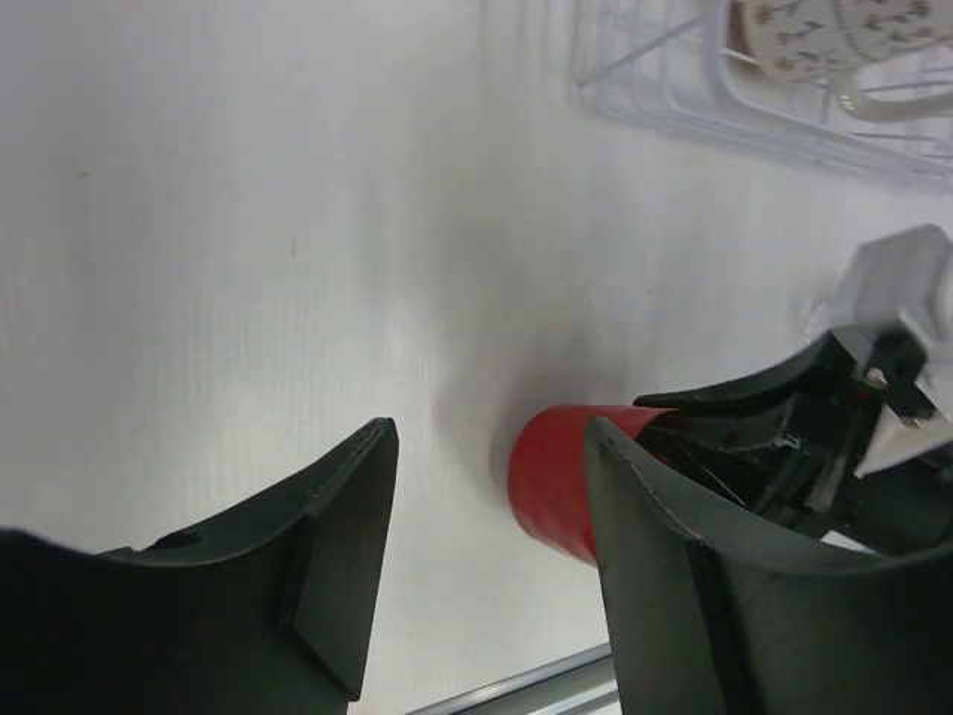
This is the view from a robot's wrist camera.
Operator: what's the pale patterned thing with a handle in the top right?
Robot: a mug
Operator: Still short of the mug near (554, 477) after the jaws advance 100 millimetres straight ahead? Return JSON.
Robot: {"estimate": false}
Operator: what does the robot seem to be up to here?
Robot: it looks like it's handling cups, maybe to load them into the wire rack.
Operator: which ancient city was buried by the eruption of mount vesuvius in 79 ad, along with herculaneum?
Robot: pompeii
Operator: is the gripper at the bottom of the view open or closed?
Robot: open
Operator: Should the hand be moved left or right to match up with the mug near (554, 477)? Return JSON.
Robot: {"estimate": "right"}
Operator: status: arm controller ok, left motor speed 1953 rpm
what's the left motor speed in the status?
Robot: 1953 rpm
